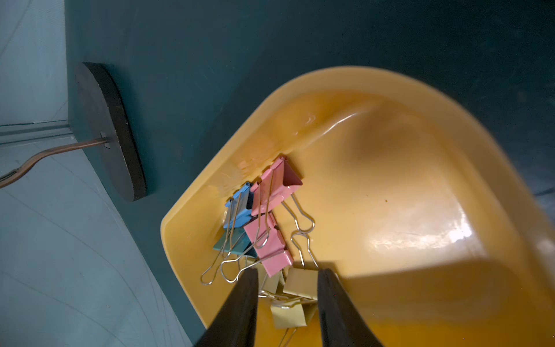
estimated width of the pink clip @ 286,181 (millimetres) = 28
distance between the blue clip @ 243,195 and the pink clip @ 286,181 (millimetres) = 52
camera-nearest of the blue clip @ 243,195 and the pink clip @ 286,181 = pink clip
